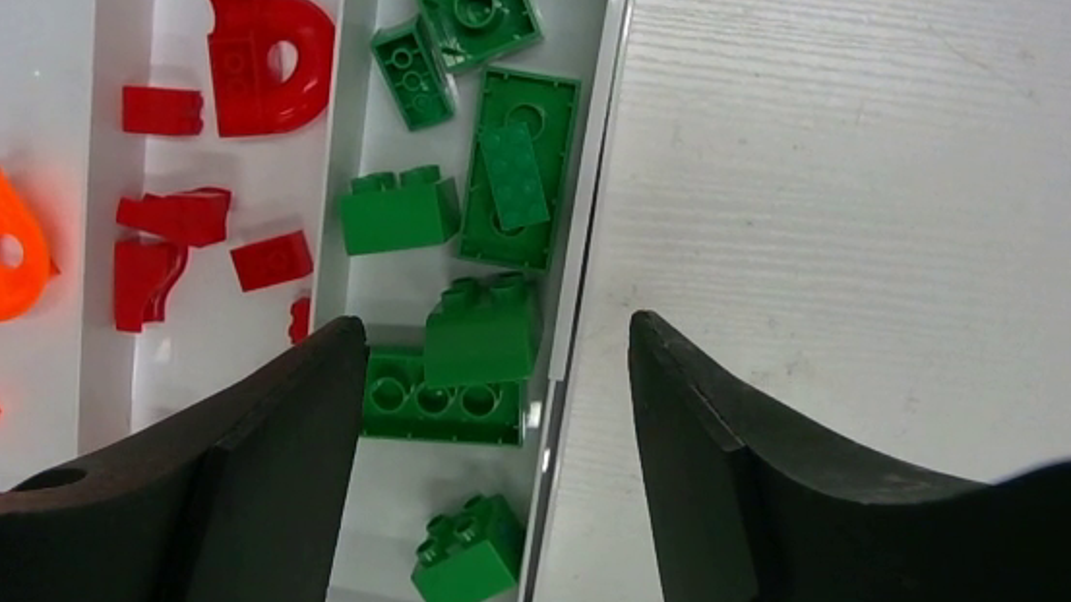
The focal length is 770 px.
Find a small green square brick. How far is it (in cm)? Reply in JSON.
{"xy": [409, 62], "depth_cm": 24.4}
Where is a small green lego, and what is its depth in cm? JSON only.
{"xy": [483, 331], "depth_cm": 23.0}
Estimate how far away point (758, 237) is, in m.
0.27
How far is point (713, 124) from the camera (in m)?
0.26
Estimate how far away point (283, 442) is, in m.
0.10
